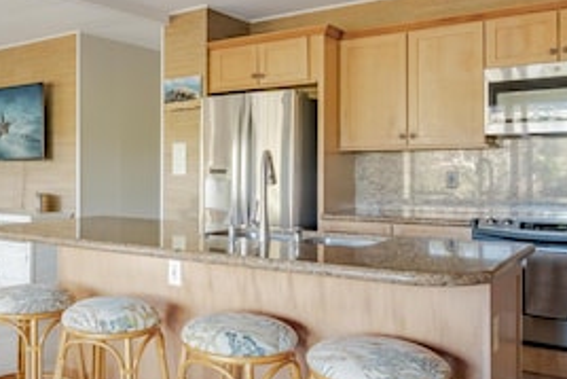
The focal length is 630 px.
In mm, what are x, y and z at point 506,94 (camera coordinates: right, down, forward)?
(1253, -560, 4090)

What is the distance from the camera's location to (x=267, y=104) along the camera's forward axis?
437 cm

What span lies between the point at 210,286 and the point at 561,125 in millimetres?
2415

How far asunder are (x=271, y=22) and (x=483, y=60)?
1678 mm

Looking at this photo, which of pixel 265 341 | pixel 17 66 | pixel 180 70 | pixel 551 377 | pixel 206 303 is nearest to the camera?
pixel 265 341

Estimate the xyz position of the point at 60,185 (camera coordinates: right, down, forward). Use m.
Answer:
(-2.09, -0.04, 5.63)

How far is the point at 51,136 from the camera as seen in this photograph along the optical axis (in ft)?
18.6

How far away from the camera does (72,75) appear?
5527mm

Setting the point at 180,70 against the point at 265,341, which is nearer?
the point at 265,341

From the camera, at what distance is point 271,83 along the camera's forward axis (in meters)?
4.48

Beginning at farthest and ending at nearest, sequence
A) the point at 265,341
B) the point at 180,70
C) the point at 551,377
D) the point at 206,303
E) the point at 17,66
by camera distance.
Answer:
the point at 17,66, the point at 180,70, the point at 551,377, the point at 206,303, the point at 265,341

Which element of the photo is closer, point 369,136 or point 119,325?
point 119,325

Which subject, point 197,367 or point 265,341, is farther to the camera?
point 197,367

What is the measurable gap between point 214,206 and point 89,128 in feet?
5.92

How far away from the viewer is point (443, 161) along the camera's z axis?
15.0ft

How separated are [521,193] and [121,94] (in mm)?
3542

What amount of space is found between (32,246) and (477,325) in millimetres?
3861

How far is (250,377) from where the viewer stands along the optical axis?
6.79ft

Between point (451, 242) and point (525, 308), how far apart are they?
1.39 m

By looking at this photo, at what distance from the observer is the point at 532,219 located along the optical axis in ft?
14.0

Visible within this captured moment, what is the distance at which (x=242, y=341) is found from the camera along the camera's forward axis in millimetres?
2084

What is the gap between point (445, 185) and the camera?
456 centimetres

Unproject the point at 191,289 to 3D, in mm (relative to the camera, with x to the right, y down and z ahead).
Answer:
(-393, 415, 2620)
